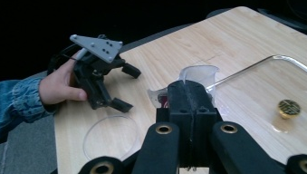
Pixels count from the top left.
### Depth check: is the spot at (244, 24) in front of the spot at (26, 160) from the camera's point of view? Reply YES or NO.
YES

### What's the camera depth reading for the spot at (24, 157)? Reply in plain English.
The camera is 116.5 cm from the spot at (24, 157).

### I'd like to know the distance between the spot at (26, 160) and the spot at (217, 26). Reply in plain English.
They're about 121.8 cm apart.

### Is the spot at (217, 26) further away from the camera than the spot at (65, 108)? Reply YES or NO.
YES

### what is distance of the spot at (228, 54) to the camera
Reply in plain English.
45.4 cm from the camera.

